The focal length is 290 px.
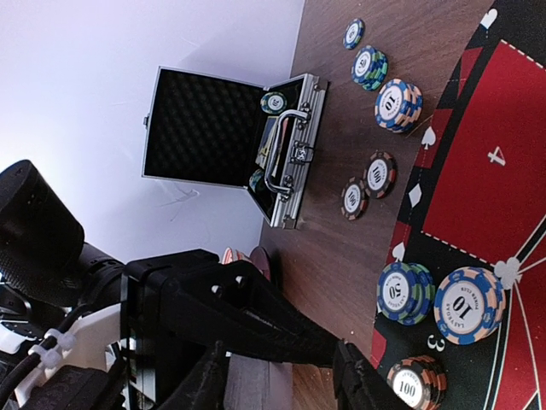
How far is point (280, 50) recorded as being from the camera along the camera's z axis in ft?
1.841

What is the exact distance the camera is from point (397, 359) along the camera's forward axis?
172 mm

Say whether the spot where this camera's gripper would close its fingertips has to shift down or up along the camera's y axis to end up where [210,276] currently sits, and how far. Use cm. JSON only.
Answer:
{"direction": "up", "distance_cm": 2.1}

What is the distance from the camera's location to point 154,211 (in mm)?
547

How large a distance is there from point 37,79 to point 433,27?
0.678 meters

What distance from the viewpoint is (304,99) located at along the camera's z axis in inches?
13.49

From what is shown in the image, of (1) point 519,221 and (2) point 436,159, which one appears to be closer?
(1) point 519,221

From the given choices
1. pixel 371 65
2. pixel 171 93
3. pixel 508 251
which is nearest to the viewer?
pixel 508 251

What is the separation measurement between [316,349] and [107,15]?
0.671 metres

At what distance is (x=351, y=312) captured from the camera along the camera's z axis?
0.788 feet

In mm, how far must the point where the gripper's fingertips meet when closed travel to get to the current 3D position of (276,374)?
14

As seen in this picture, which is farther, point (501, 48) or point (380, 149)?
point (380, 149)

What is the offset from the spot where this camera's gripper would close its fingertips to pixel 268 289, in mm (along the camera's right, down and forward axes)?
(-6, -10, 52)

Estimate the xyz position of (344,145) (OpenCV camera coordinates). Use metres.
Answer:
(0.071, -0.060, 0.297)

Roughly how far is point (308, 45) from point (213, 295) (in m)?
0.447

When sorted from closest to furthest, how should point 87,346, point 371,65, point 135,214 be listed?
1. point 87,346
2. point 371,65
3. point 135,214

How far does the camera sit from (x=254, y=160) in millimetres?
538

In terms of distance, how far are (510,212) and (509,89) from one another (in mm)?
68

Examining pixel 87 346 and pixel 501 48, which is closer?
pixel 87 346

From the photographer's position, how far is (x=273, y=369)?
0.101 m

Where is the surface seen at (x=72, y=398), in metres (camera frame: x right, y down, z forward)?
(-0.065, 0.062, 0.061)

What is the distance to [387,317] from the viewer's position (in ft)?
0.586

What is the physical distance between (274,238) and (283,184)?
132 millimetres

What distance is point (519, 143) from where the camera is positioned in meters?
0.111

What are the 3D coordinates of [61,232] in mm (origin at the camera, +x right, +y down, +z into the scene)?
(-120, 17, 130)

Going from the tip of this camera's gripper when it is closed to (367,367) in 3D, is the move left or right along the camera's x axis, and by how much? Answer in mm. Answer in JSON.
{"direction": "right", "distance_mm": 24}

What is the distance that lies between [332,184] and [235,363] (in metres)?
0.238
